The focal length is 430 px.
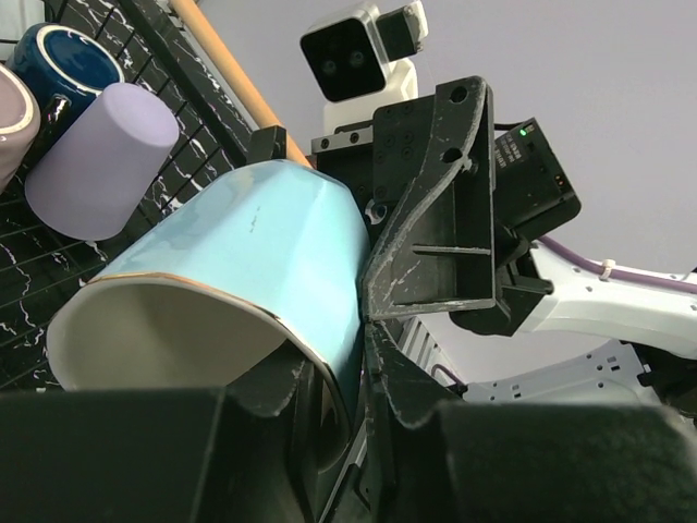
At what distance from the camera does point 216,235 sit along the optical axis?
109 millimetres

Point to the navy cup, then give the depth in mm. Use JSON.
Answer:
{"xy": [65, 65], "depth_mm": 350}

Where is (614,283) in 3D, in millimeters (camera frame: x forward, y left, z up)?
(340, -214, -15)

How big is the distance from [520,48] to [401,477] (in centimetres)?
70.9

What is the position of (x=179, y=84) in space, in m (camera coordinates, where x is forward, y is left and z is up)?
(0.399, 0.162, 0.171)

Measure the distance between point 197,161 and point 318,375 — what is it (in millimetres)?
555

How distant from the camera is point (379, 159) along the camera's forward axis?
8.49 inches

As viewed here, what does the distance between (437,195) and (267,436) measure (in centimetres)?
13.4

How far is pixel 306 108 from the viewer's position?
765 millimetres

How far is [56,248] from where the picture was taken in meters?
0.384

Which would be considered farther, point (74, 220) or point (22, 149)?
point (74, 220)

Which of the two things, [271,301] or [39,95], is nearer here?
[271,301]

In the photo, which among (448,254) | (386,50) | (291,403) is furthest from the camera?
(386,50)

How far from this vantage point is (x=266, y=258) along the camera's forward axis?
4.26 inches

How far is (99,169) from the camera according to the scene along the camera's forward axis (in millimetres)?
329

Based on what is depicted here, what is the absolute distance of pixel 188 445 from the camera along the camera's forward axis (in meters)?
0.031

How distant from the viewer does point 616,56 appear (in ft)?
1.932

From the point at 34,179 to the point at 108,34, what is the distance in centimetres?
33.4

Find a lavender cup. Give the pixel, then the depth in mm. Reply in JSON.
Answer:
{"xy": [104, 158], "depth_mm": 323}
